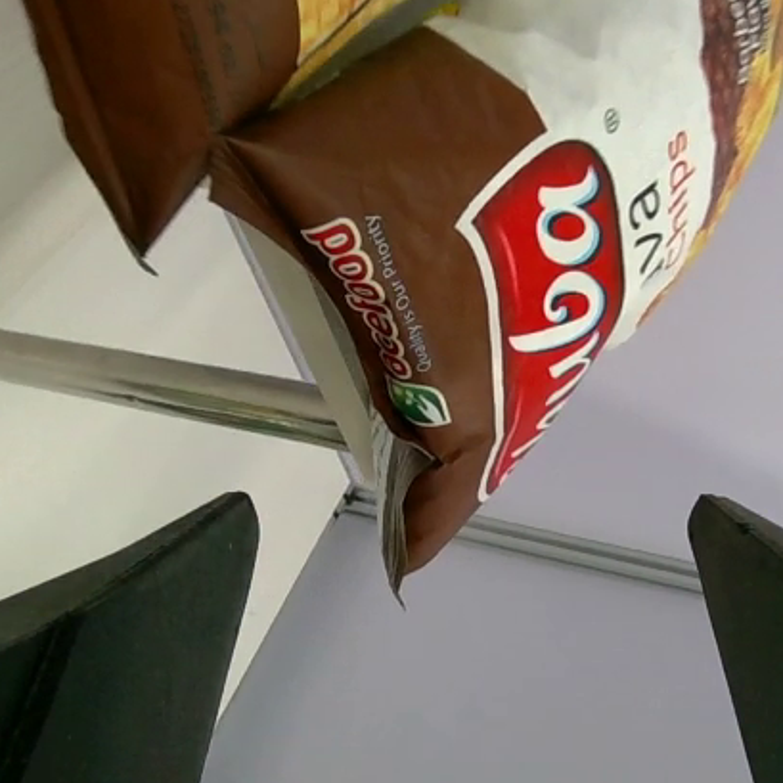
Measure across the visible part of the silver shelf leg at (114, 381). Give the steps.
Real size: about 2.3 cm
Opposite edges: (110, 402), (120, 351)
Apparent size = sqrt((120 - 110)^2 + (402 - 351)^2) = 52 px
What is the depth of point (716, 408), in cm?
67.9
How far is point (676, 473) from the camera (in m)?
0.771
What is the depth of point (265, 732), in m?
0.853
